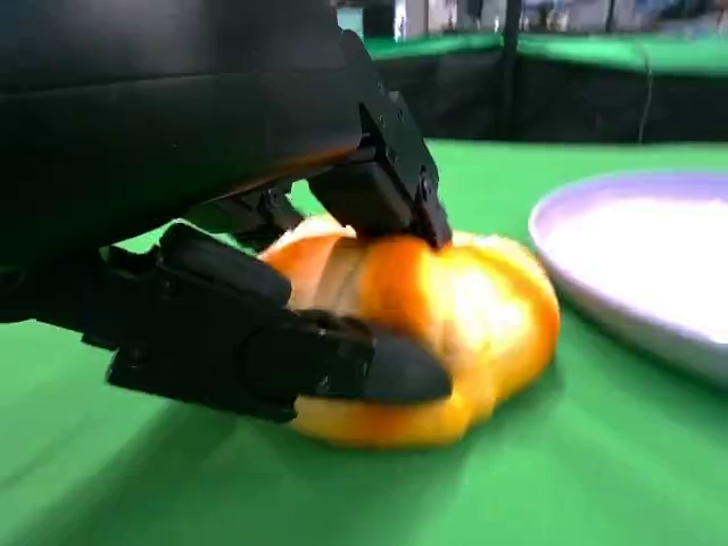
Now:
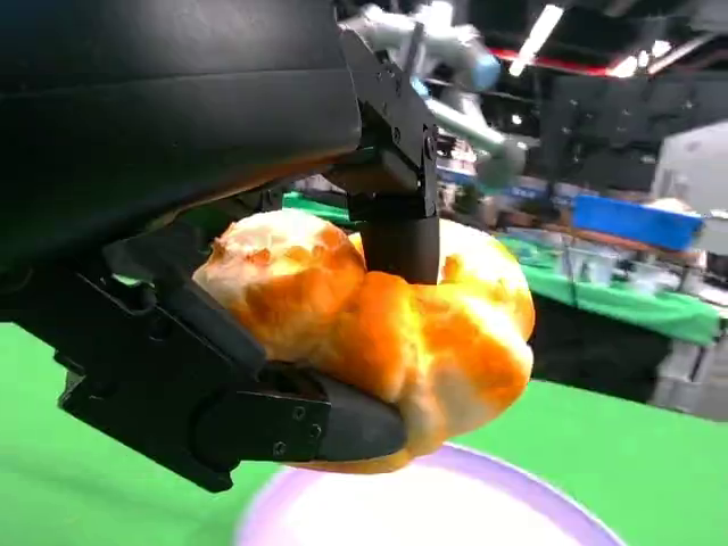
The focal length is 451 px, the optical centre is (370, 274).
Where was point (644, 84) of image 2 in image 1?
out of view
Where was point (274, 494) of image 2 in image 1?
[540, 217]
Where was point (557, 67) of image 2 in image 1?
out of view
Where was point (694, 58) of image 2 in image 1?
out of view
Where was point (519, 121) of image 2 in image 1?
out of view
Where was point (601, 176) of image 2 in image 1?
out of view
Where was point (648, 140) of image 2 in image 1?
out of view
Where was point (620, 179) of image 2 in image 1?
out of view
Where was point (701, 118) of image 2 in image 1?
out of view
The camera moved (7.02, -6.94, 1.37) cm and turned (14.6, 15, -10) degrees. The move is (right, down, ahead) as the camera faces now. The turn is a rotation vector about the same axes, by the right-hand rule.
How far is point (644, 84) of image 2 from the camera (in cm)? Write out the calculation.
In image 1: out of view, so can't triangulate
Estimated depth ~ 213.7 cm
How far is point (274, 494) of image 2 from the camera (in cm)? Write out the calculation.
In image 1: (540, 217)
Lens distortion: small
Corrected for the turn = (540, 217) rotated by (-14.6, -15, 10) degrees = (412, 351)
Parallax in y = 351 - 494 = -143 px
Pixels from centre = 351 - 274 = 77 px
Depth = (focal length * move down - pixels from centre * move ahead) / parallax = (451 * (-6.94) - 77 * 1.37) / (-143) = (-3129.94 - 105.49) / (-143) = -3235.43 / (-143) = 22.6 cm
